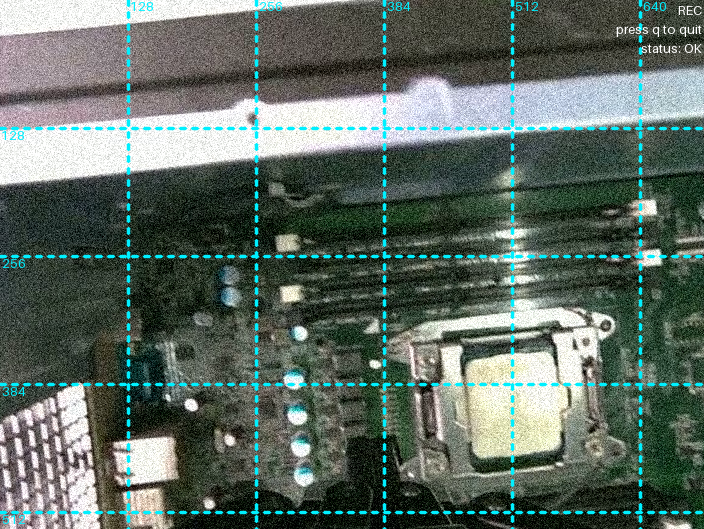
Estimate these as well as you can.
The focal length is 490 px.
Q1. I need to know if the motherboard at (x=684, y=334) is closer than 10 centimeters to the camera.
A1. nope

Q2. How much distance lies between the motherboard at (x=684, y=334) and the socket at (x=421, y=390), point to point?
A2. about 12.4 centimeters

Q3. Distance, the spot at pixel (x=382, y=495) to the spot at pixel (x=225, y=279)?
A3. about 12.0 centimeters

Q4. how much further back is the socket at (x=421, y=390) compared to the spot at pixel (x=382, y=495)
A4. about 10.2 centimeters

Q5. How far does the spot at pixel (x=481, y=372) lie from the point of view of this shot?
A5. about 20.9 centimeters

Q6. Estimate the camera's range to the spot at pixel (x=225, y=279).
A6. about 20.3 centimeters

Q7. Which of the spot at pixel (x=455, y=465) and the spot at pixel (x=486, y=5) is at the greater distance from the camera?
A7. the spot at pixel (x=455, y=465)

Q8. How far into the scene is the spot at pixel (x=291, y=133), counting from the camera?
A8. about 6.3 centimeters

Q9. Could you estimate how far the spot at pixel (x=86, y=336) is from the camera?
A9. about 14.2 centimeters

